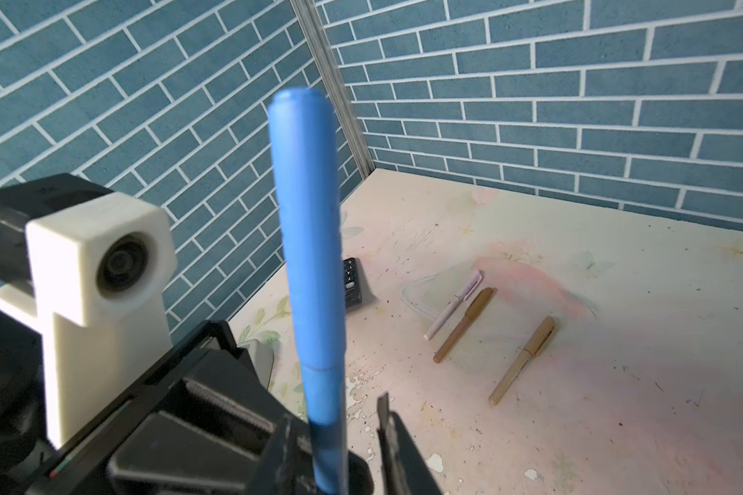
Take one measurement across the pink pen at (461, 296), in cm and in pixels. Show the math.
True size: about 13.9 cm
Edges: (428, 339), (481, 271)
Size in pixels = sqrt((481 - 428)^2 + (339 - 271)^2) = 86 px
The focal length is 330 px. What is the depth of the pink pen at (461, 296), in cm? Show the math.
Depth = focal length * true size / size in pixels = 330 * 13.9 / 86 = 53.3 cm
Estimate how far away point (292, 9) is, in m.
0.697
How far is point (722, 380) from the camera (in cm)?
34.2
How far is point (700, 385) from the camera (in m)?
0.346
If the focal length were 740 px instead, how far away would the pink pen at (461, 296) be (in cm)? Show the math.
Depth = focal length * true size / size in pixels = 740 * 13.9 / 86 = 119.6 cm
